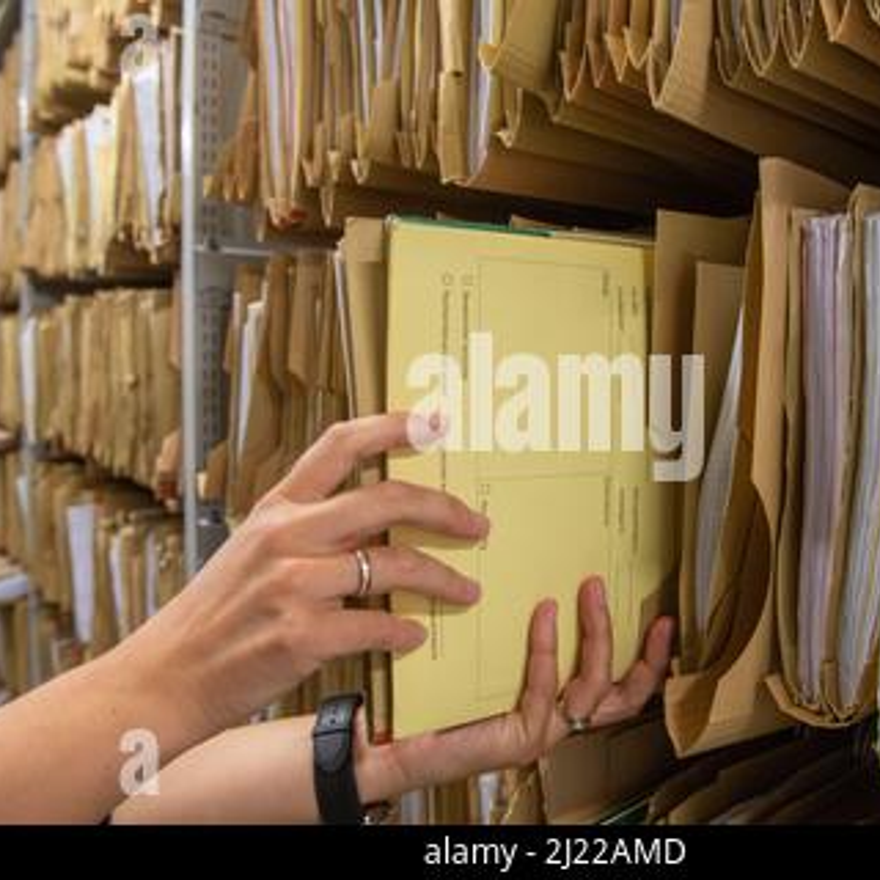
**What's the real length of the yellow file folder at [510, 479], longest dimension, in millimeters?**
about 310mm

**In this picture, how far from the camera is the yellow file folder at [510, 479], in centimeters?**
about 81.0cm

